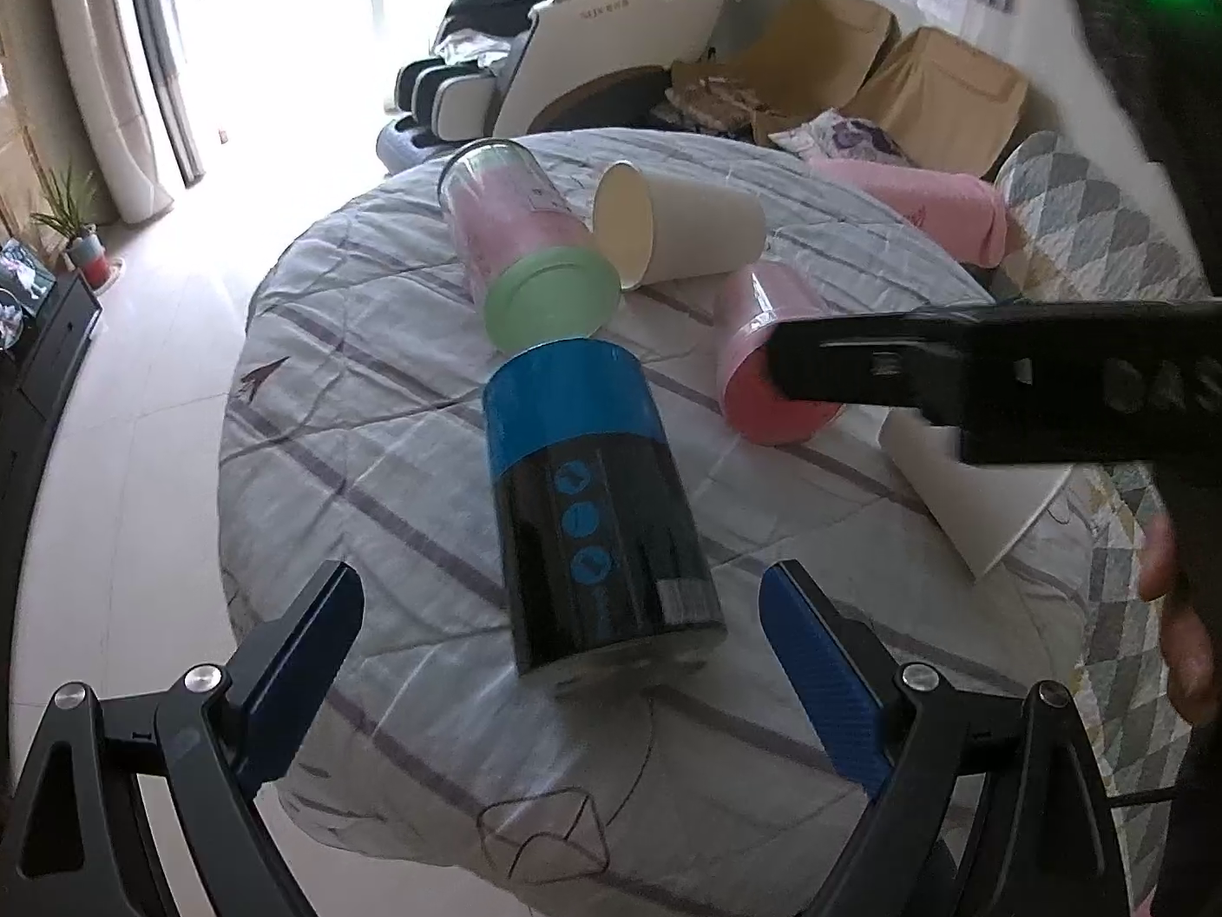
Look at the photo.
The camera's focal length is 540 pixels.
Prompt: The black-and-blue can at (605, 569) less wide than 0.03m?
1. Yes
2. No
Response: 2. No

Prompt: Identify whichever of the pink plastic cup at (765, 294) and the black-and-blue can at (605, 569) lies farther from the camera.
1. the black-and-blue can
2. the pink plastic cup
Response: 2. the pink plastic cup

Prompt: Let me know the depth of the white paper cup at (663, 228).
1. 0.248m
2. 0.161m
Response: 1. 0.248m

